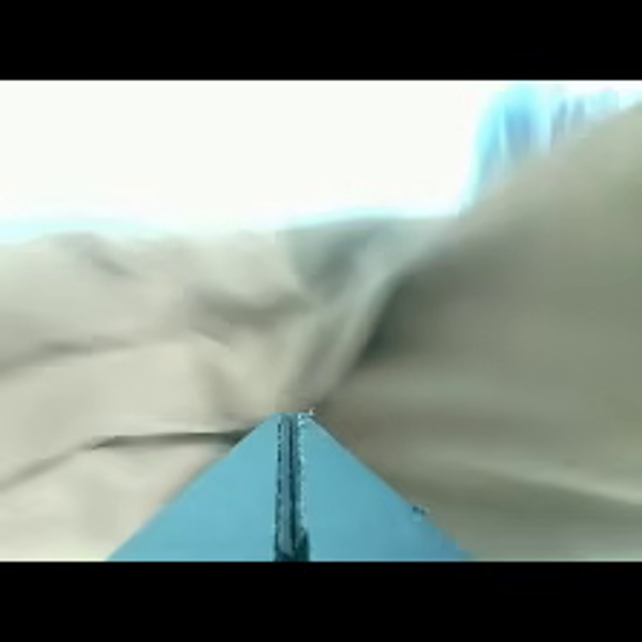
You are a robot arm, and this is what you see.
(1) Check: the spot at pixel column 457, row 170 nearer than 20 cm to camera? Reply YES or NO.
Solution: NO
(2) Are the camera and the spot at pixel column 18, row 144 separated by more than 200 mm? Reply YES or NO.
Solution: YES
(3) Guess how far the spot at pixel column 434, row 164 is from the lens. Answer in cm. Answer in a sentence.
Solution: The distance between the lens and the spot at pixel column 434, row 164 is 45.0 cm.
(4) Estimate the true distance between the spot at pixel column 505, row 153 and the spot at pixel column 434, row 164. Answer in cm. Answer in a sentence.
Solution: The real-world distance between the spot at pixel column 505, row 153 and the spot at pixel column 434, row 164 is approximately 10.4 cm.
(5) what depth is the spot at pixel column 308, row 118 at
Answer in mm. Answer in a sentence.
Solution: Relative to the camera, the spot at pixel column 308, row 118 sits at a depth of 350 mm.
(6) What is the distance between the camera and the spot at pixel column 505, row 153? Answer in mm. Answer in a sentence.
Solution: The z-distance from the camera to the spot at pixel column 505, row 153 is 524 mm.
